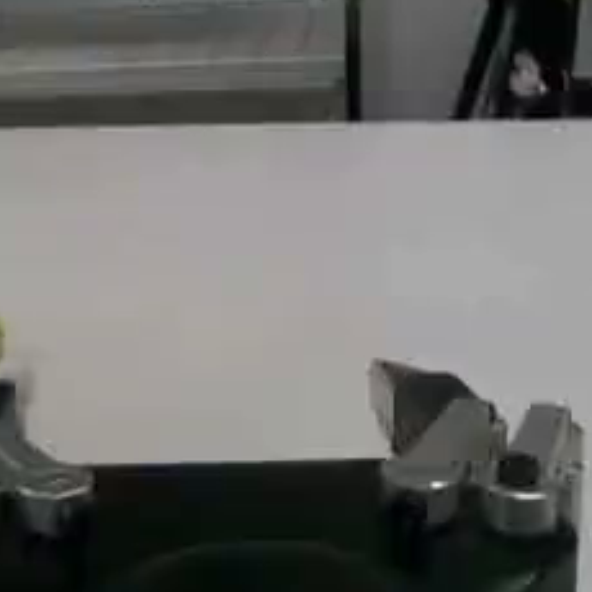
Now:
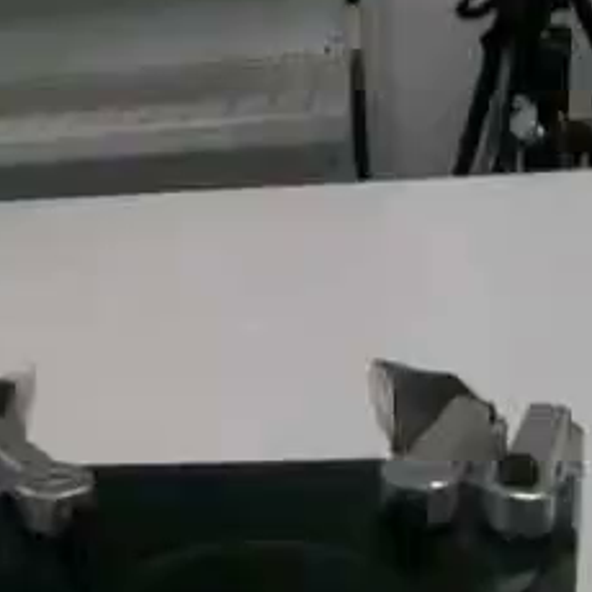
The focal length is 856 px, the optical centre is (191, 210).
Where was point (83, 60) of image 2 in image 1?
out of view
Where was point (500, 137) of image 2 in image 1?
[500, 91]
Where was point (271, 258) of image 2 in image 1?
[250, 201]
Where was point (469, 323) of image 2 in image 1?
[466, 278]
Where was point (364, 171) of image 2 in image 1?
[357, 118]
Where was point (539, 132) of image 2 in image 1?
[541, 90]
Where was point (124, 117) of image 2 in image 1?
[108, 54]
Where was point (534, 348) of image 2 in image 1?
[537, 309]
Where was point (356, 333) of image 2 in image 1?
[339, 284]
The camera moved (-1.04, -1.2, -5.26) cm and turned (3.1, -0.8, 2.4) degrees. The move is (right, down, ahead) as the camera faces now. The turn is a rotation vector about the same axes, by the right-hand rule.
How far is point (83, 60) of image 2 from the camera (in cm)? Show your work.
Match in image 1: out of view, so can't triangulate
Depth by eye ≈ 157.5 cm
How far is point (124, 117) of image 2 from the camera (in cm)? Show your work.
Match in image 1: (108, 54)
Lens distortion: small
Without the rotation = (108, 54) rotated by (-3.1, 0.8, -2.4) degrees = (115, 105)
Shift in y = 105 − 117 = -12 px
Pixels from centre = 105 − 210 = -105 px
Depth = (focal length × move down − pixels from centre × move ahead) / shift = (856 × (-1.2) − (-105) × (-5.26)) / (-12) = (-1027.2 − 552.3) / (-12) = -1579.5 / (-12) = 131.6 cm
